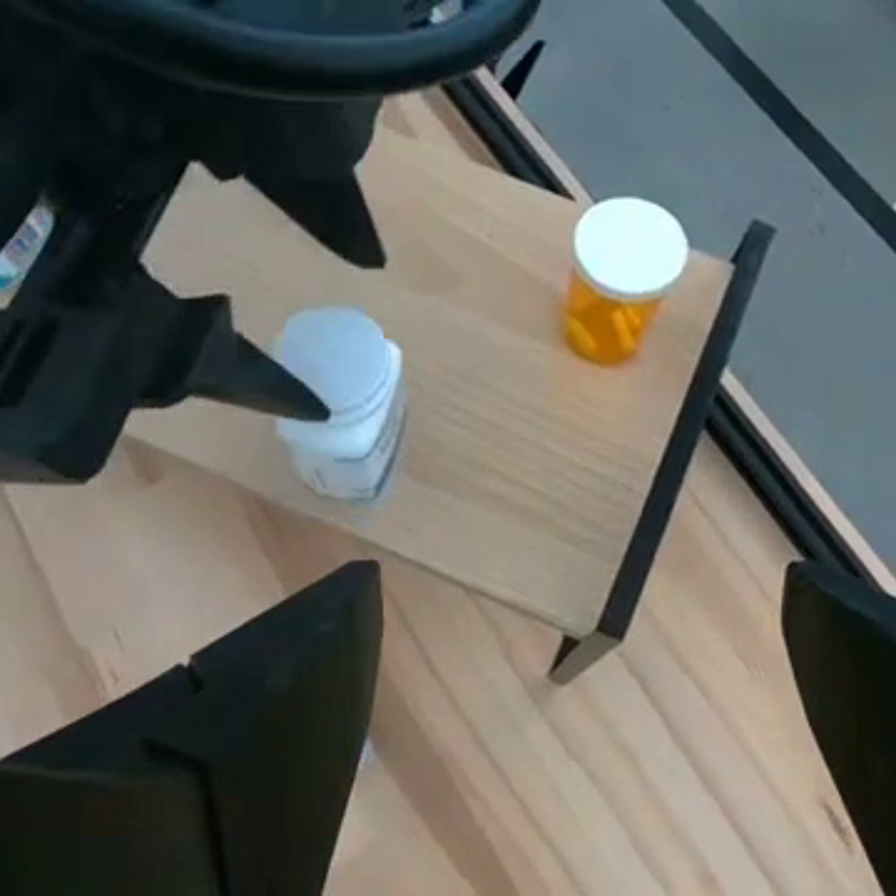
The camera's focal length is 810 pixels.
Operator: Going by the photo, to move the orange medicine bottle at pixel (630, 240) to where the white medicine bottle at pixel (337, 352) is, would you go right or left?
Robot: left
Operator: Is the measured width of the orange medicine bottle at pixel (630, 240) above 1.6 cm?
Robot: yes
